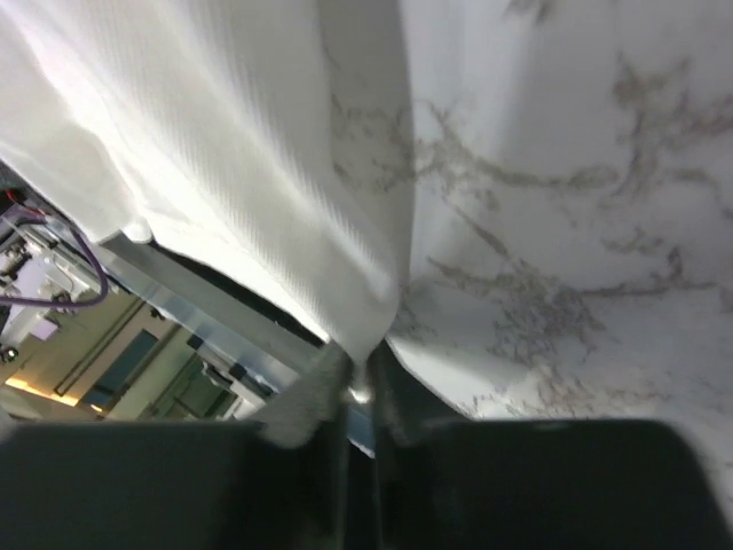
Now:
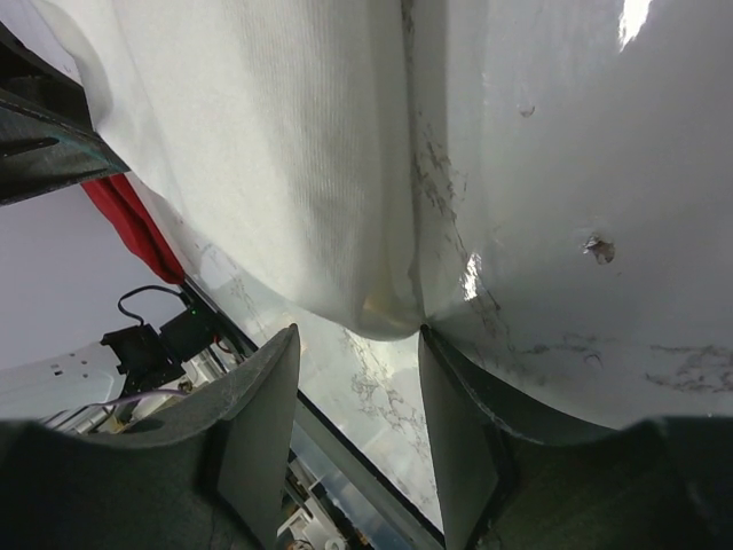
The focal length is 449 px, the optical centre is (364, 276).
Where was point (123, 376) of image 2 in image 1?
out of view
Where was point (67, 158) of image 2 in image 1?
out of view
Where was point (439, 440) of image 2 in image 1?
on the gripper
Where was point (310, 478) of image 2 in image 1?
[227, 360]
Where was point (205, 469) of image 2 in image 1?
on the gripper
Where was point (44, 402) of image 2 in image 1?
out of view
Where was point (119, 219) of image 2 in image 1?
out of view
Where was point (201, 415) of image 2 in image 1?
on the gripper
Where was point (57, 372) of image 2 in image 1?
out of view
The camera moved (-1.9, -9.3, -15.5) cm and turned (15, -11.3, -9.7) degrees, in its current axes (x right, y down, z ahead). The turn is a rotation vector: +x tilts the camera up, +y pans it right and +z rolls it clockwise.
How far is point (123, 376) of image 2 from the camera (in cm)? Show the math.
In image 1: out of view, so can't triangulate
Depth ≈ 54.4 cm
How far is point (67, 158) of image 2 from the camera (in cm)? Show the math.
In image 1: out of view, so can't triangulate
Depth ≈ 24.3 cm
